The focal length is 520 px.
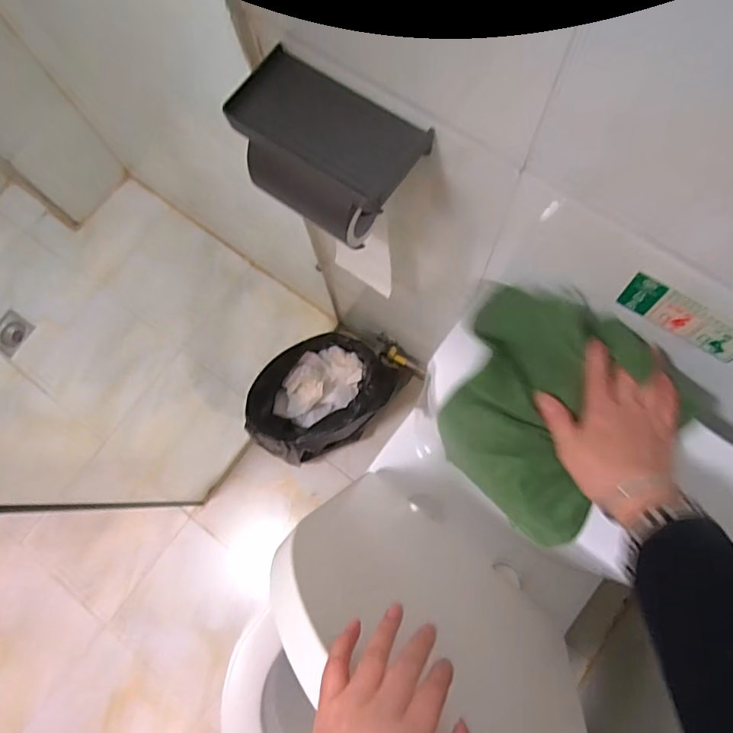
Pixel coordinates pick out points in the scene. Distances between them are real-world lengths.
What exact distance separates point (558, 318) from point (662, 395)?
0.107m

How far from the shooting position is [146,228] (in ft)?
3.717

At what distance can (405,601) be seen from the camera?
2.066ft

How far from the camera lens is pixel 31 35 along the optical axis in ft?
2.480

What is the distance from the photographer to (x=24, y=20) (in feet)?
2.397

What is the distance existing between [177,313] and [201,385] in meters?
0.169

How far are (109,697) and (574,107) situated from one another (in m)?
1.183

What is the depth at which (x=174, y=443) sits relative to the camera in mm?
1041

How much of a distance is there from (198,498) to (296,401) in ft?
0.941

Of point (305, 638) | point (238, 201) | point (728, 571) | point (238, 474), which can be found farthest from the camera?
point (238, 474)

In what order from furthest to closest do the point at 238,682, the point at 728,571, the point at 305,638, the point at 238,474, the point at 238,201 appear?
the point at 238,474 > the point at 238,201 > the point at 238,682 > the point at 305,638 > the point at 728,571

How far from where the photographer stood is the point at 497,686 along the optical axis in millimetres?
528

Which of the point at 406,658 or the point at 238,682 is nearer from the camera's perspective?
the point at 406,658

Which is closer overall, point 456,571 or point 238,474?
point 456,571

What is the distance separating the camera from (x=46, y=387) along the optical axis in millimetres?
1055

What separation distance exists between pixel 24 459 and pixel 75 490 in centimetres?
12.1

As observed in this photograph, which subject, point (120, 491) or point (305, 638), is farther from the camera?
point (120, 491)

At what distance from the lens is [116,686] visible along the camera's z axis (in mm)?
955

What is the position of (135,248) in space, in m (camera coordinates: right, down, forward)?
(-0.506, -0.258, 1.129)

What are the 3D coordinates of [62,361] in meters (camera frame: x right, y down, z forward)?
(-0.633, -0.010, 1.073)

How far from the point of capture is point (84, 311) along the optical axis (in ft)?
3.618

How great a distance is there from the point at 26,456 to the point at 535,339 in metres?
1.027

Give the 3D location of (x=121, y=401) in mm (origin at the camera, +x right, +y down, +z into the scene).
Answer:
(-507, 73, 1067)
